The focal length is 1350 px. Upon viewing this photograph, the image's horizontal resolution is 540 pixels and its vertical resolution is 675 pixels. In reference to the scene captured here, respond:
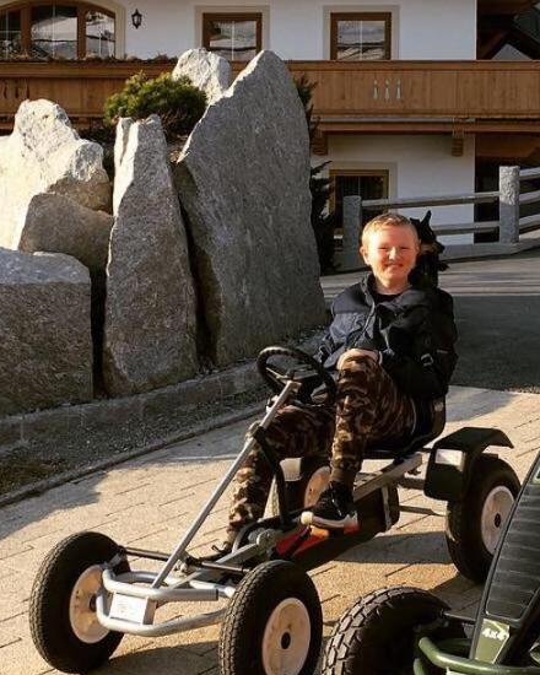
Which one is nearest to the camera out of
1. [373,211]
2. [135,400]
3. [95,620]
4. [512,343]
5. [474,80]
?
[95,620]

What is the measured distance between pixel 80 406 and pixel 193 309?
1.21 metres

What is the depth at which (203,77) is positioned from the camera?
37.5ft

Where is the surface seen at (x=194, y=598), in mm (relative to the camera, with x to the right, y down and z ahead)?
(-250, 865, 4597)

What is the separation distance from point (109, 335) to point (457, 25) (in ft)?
53.7

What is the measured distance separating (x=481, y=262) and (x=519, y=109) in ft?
18.1

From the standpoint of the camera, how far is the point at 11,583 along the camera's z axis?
237 inches

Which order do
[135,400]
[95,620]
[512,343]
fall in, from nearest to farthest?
[95,620] → [135,400] → [512,343]

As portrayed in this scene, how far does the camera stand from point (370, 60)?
22.3m

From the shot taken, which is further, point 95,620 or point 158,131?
point 158,131

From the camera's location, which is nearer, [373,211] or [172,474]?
[172,474]

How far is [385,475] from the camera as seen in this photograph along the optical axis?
17.4 feet

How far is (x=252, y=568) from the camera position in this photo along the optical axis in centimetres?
453

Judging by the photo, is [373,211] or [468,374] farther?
[373,211]

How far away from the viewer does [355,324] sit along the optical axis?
5.47 meters

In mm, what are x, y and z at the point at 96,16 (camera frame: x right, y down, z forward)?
(-3178, -5872, 24494)

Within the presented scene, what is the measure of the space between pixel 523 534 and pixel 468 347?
6763 millimetres

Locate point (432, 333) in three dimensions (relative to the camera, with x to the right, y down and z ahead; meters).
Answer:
(0.64, -0.02, 5.36)

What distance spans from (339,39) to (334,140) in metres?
2.14

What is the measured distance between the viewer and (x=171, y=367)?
9110 mm

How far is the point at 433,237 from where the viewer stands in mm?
5806

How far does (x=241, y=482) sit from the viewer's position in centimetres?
508

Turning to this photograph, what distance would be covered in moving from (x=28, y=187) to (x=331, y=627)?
583 centimetres
